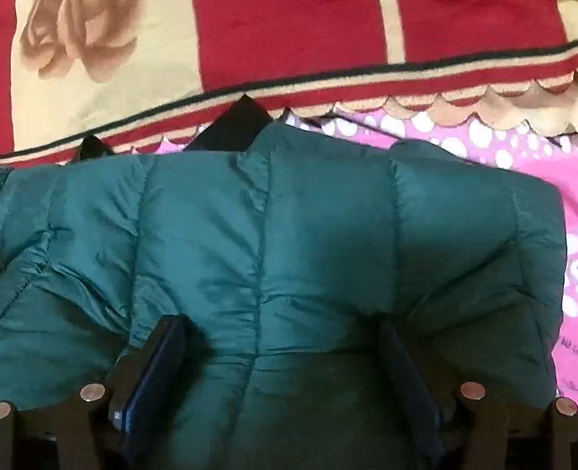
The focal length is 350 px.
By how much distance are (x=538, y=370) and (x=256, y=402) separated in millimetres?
94

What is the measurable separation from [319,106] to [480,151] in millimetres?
116

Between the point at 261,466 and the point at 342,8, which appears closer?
the point at 261,466

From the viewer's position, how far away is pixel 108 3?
22.3 centimetres

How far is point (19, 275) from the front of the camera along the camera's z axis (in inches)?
4.88

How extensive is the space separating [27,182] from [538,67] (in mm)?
325

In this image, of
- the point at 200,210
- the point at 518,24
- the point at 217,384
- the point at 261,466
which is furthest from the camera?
the point at 518,24

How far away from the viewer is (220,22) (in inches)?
8.42

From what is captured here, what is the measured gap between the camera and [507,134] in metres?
0.197

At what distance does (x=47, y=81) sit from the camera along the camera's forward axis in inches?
10.51

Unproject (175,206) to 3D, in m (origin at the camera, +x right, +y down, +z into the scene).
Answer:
(-0.043, -0.011, 0.126)

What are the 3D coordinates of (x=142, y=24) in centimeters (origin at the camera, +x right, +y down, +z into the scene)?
(-11.7, -17.0, 22.4)

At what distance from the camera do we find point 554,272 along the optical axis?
0.105 metres

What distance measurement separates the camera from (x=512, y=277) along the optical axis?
0.106m

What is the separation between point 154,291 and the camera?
11.9 centimetres

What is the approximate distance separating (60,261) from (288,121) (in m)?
0.177

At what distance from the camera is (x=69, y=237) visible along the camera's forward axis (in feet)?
0.424

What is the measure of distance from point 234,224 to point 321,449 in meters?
0.080

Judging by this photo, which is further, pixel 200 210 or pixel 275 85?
pixel 275 85

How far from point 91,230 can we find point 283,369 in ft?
0.310

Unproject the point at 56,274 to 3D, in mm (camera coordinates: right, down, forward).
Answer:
(-100, 17, 124)

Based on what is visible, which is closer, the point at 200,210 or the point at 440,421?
the point at 440,421

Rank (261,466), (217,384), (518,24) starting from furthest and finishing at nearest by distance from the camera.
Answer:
(518,24) → (217,384) → (261,466)
